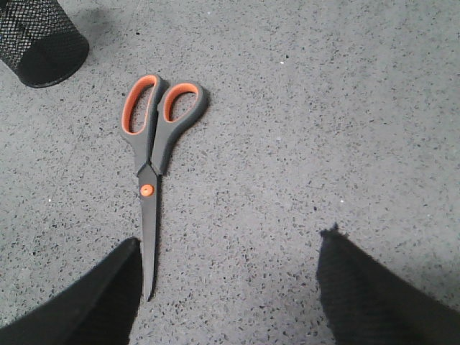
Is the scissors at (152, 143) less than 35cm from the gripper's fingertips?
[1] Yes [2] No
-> 1
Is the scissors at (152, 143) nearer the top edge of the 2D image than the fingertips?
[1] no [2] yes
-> 2
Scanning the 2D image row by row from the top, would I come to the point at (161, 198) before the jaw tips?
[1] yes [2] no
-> 1
